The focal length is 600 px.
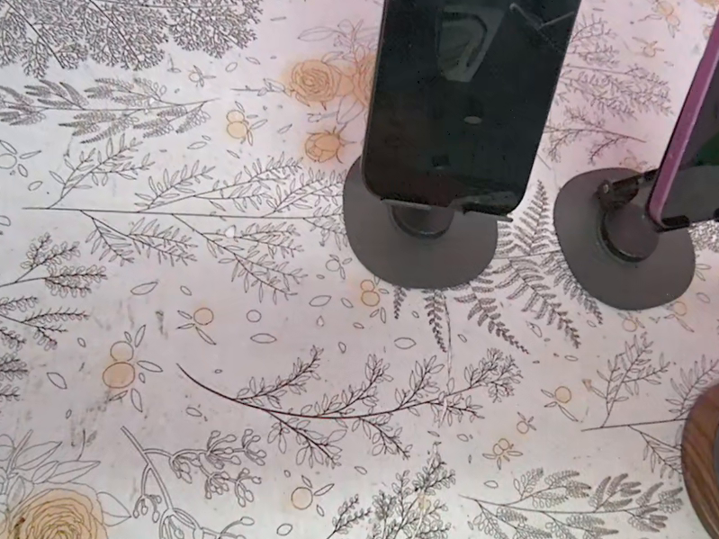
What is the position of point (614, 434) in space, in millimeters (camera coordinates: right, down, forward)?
(128, 78, 286)

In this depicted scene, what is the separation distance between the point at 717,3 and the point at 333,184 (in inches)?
12.36

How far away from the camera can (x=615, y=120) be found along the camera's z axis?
364 mm

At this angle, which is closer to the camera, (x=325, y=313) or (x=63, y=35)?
(x=325, y=313)

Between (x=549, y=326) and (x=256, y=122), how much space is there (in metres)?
0.184

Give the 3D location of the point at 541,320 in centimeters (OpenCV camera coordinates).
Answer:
(9.5, 2.6, 30.6)

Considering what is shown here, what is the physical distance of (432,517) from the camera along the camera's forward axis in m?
0.264

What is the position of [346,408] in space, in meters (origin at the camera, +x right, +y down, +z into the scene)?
(-0.005, 0.061, 0.278)

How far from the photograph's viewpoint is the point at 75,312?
284 mm

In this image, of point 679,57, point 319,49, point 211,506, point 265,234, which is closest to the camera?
point 211,506

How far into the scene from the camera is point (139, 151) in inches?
12.55

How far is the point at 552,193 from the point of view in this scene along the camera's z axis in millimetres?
338

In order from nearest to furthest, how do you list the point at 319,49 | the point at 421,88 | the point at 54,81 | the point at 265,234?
the point at 421,88 < the point at 265,234 < the point at 54,81 < the point at 319,49

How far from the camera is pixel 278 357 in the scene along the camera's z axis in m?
0.285

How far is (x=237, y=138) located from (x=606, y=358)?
0.723 ft

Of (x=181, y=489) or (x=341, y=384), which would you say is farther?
(x=341, y=384)

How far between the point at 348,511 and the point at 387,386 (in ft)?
0.182

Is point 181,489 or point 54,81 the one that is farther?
point 54,81

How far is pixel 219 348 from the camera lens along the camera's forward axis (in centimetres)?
28.4

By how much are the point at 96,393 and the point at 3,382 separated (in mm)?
37

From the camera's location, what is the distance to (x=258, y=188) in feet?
1.043

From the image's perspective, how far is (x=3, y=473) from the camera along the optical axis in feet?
0.837

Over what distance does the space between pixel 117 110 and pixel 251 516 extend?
0.201 meters
